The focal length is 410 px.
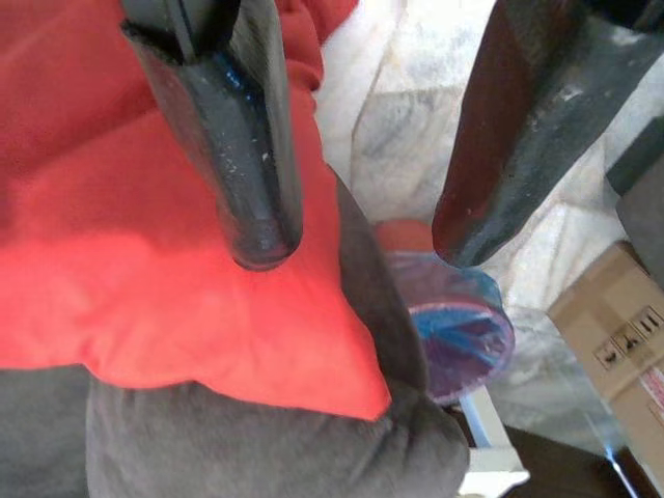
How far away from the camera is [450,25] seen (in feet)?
1.899

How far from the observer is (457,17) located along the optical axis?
1.877ft

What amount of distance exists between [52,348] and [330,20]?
515mm

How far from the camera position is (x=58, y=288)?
0.171m

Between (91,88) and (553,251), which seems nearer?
(91,88)

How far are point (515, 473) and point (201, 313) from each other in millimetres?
830

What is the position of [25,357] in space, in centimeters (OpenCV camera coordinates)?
(-14.2, 4.8, 18.5)

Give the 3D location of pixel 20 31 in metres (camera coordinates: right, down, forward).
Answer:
(-0.173, -0.122, 0.223)

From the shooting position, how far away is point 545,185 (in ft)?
0.222

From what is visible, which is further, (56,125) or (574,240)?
(574,240)

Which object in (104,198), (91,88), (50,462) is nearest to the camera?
(104,198)

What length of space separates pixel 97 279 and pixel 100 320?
19 mm

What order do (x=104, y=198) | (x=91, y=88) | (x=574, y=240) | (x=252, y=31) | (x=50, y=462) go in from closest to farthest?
(x=252, y=31)
(x=104, y=198)
(x=91, y=88)
(x=50, y=462)
(x=574, y=240)

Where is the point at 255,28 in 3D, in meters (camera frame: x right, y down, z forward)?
(-0.012, -0.034, 0.061)

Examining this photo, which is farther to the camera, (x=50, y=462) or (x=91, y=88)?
(x=50, y=462)

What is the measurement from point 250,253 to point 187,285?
0.361ft

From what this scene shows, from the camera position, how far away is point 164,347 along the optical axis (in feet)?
0.629

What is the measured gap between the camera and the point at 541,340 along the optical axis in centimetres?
109.2

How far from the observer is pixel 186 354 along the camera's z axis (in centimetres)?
19.6

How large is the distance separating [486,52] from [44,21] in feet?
0.872

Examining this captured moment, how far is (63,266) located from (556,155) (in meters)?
0.185

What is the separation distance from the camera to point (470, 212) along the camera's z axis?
8.3 cm

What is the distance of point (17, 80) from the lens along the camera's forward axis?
19.7cm
